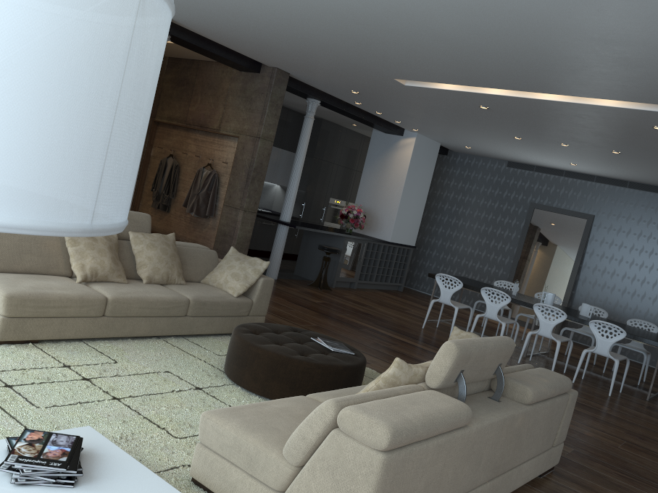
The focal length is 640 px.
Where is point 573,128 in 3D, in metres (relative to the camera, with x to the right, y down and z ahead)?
(2.98, -1.44, 7.76)

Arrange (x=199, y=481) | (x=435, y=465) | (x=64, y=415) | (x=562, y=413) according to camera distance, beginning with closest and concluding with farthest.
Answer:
1. (x=435, y=465)
2. (x=199, y=481)
3. (x=64, y=415)
4. (x=562, y=413)

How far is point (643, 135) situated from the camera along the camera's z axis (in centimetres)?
719

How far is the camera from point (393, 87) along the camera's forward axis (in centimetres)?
798

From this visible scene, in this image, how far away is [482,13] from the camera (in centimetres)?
450

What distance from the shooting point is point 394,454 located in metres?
2.49

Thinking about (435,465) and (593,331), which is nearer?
(435,465)

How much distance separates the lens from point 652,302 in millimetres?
10773

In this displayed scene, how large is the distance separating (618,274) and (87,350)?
9418mm

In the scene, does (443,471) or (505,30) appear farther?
(505,30)

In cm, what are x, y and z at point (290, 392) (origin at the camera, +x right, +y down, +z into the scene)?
(-27, 100, 442)

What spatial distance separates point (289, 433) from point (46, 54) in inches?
96.5

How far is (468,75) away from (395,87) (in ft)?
5.57

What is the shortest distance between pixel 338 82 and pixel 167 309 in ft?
14.8

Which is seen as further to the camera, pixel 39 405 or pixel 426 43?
pixel 426 43

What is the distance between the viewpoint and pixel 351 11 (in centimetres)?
525

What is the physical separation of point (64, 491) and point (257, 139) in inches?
265

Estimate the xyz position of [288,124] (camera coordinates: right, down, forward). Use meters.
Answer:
(-0.81, -2.45, 12.93)

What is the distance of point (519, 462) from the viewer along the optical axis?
3.75m

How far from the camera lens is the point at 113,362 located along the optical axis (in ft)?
14.7

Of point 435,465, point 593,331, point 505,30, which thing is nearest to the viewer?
point 435,465

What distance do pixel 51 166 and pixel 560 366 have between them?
8.75m

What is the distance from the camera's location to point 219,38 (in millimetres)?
7608
